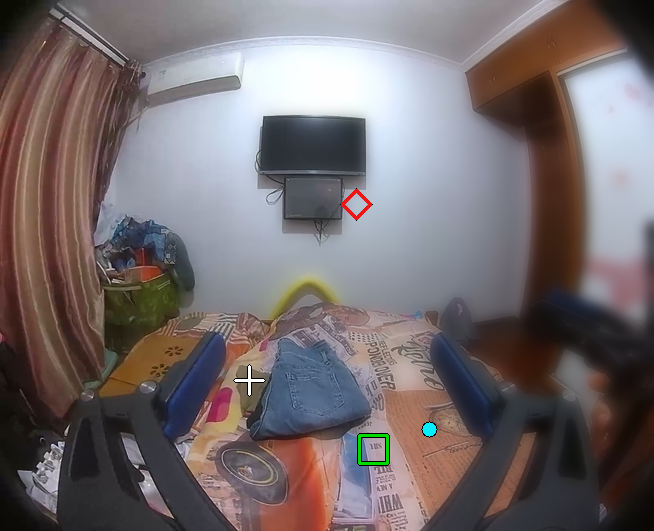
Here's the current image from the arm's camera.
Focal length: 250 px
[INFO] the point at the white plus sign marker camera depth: 59cm
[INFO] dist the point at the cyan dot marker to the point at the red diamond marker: 156cm
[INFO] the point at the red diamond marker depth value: 175cm
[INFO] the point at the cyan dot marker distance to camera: 40cm
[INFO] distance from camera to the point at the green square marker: 34cm
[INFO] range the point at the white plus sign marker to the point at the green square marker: 38cm
